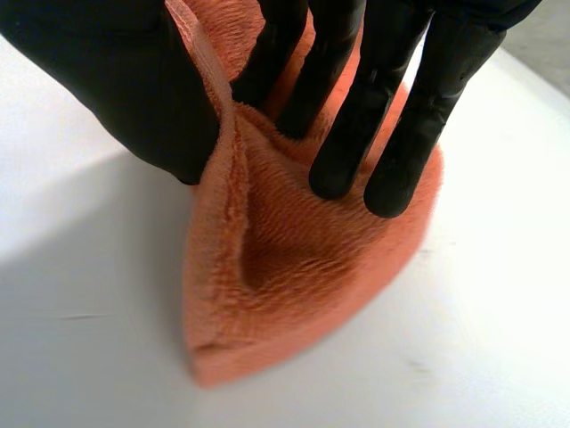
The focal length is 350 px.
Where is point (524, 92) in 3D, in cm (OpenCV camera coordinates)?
(29.6, -14.5, 42.4)

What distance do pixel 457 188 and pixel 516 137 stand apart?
0.485 ft

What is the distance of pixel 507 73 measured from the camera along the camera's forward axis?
1.480ft

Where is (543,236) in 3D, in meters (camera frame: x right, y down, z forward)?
(0.162, 0.016, 0.215)

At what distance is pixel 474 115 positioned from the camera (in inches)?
11.40

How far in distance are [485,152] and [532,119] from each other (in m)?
0.157

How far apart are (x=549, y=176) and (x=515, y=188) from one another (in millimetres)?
71

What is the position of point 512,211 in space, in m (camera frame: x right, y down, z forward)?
(0.144, 0.000, 0.218)

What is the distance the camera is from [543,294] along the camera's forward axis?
18.1 cm

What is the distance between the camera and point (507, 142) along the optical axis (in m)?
0.285

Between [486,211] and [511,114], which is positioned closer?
[486,211]

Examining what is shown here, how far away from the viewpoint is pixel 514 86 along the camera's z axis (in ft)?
1.388

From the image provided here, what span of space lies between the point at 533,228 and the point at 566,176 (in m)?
0.126

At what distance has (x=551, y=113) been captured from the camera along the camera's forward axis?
1.347 feet

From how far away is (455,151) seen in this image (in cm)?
23.4

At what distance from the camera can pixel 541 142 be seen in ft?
1.066

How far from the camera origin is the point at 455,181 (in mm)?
209

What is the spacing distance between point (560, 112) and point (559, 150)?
0.148 meters

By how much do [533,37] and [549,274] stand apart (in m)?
0.542
